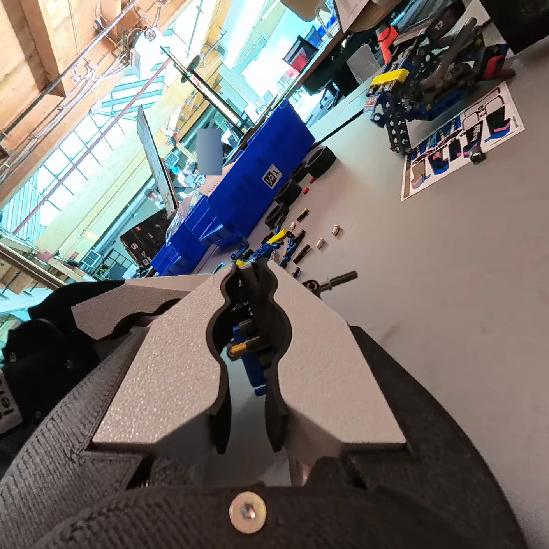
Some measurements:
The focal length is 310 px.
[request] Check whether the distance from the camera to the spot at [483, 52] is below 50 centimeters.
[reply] Yes.
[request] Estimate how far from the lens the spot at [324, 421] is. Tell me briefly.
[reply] 6.7 centimeters, roughly.
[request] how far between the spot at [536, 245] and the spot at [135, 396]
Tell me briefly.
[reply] Around 17.2 centimeters, point to point.
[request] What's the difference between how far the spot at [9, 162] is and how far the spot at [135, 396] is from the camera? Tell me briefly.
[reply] 416.1 centimeters behind.
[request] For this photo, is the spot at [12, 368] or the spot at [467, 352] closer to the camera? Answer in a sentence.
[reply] The nearer one is the spot at [467, 352].
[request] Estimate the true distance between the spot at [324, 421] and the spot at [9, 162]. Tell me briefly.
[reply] Just about 584.9 centimeters.
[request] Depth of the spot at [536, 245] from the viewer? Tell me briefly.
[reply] Approximately 15.0 centimeters.
